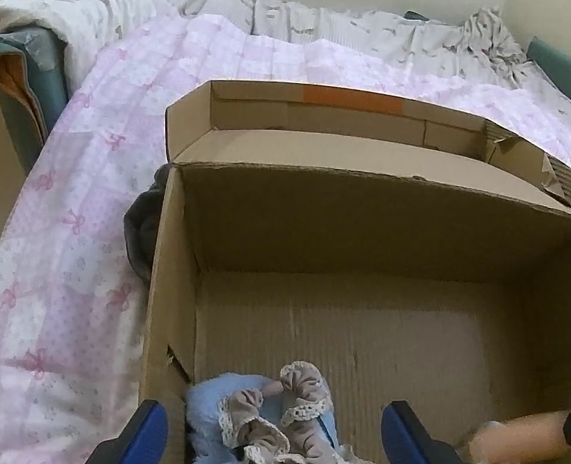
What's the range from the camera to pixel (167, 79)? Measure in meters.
About 0.479 meters
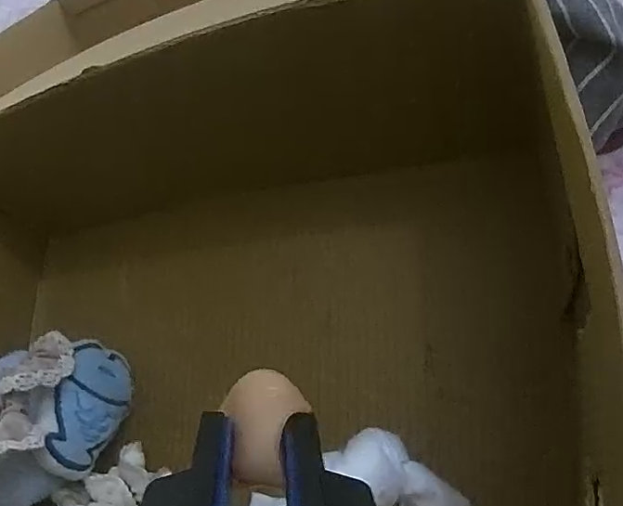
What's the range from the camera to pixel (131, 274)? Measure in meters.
About 0.283 meters
